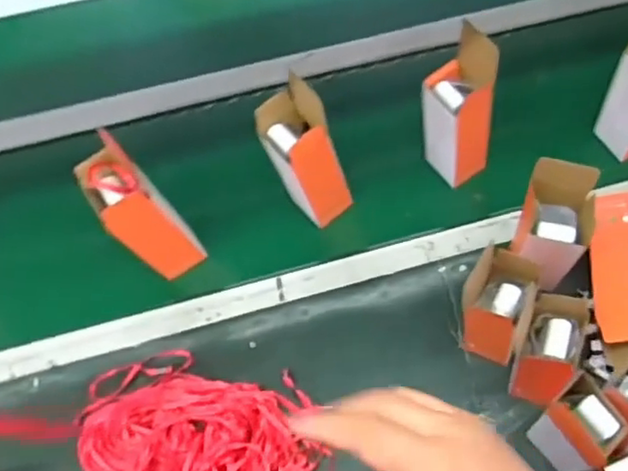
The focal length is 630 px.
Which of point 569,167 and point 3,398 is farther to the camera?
point 3,398

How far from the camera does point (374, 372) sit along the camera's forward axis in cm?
82.1

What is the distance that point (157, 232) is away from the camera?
788 millimetres

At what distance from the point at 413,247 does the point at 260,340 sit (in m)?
0.234

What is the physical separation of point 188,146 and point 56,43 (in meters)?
0.452

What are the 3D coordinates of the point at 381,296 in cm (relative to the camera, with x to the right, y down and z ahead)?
(9.1, 8.0, 81.6)

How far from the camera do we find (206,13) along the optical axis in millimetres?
1191

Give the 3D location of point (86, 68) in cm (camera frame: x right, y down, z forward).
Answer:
(-40.6, -31.0, 129.9)

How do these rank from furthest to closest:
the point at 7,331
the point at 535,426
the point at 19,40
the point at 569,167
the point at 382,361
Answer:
the point at 19,40
the point at 7,331
the point at 382,361
the point at 535,426
the point at 569,167

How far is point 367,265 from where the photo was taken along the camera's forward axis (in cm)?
85.8

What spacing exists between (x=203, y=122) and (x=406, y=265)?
1.216ft

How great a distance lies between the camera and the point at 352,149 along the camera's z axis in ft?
3.337

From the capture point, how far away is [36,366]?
87.7cm

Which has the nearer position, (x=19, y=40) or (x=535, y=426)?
(x=535, y=426)

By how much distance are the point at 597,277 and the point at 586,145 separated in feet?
0.903

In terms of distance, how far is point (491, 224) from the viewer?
2.799 feet

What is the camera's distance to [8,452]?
85.6 centimetres

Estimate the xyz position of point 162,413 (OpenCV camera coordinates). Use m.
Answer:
(-0.170, 0.210, 0.792)

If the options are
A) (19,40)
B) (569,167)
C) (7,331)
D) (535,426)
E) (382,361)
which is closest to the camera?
(569,167)

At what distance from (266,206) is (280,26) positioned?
1.200 feet

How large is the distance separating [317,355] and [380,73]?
44.1 centimetres

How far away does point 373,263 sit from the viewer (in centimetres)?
85.8

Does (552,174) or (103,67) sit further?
(103,67)
